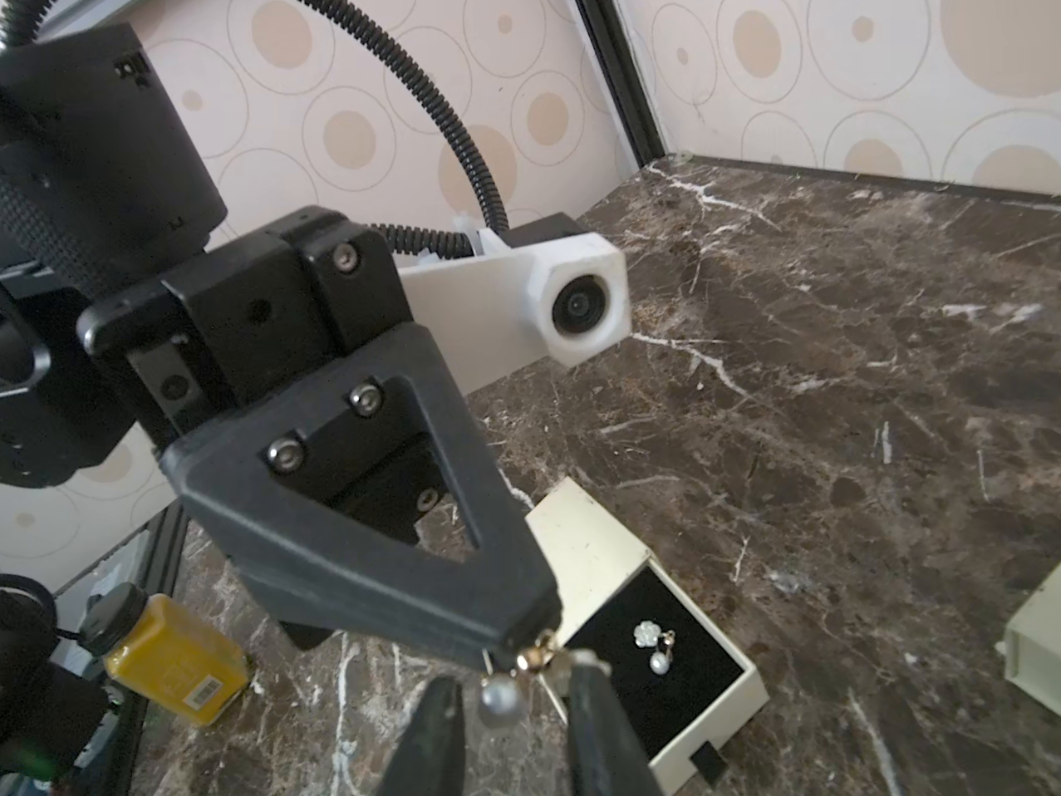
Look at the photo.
Q1. Compute the depth of the yellow jar at (160,649) in camera coordinates. Reply in plain English.
A1. The distance between the camera and the yellow jar at (160,649) comes out to 36.8 cm.

Q2. How long is the yellow jar at (160,649) at its longest point? Reply in plain English.
A2. A ruler laid along the yellow jar at (160,649) would read about 11.1 cm.

